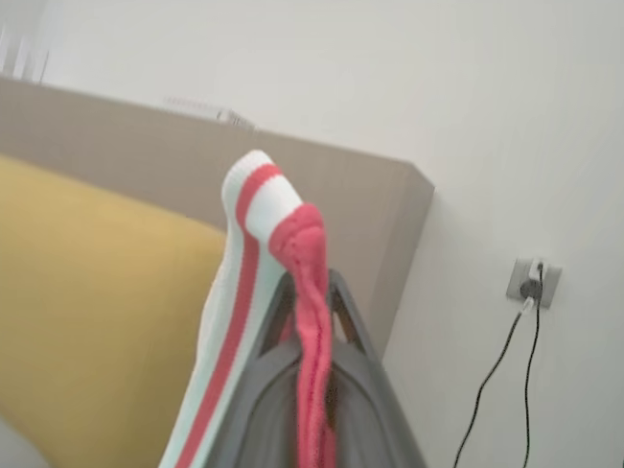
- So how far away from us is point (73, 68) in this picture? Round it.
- It's roughly 5 ft from the lens.
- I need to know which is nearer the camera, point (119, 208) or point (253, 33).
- Point (119, 208) sits closer.
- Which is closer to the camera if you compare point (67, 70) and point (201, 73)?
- Going with point (201, 73).
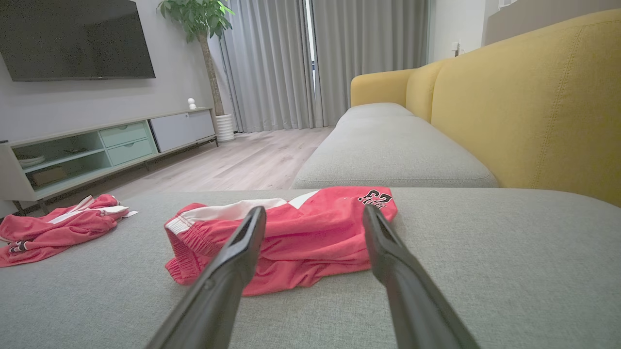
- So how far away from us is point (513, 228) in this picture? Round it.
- It's roughly 1 ft from the lens.
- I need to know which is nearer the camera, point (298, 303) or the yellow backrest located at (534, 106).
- Point (298, 303) sits closer.
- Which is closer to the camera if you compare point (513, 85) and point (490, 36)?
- Going with point (513, 85).
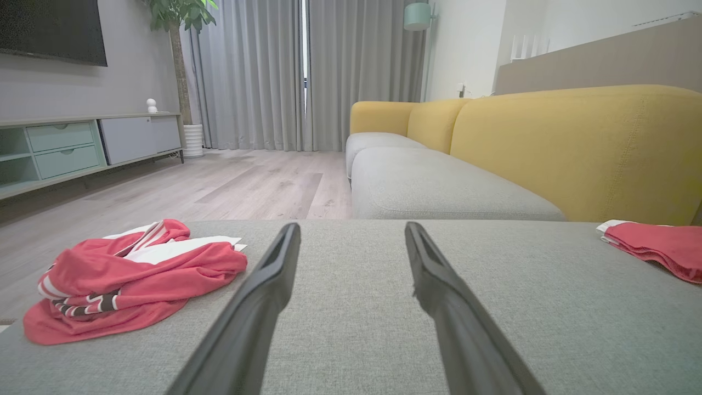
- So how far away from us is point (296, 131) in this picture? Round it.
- It's roughly 12 ft from the lens.
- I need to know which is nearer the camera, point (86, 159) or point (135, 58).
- Point (86, 159) sits closer.
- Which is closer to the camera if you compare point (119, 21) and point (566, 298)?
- Going with point (566, 298).
